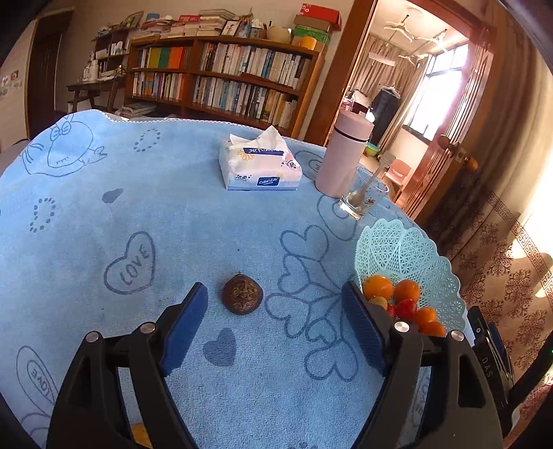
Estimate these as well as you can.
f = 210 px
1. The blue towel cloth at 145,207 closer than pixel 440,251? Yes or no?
yes
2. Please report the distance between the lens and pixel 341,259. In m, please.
about 0.284 metres
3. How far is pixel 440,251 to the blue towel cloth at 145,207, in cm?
about 116.5 centimetres
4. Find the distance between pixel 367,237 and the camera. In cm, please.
about 26.8 centimetres
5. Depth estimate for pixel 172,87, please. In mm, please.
about 1221 millimetres
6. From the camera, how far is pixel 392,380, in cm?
about 4.5 centimetres
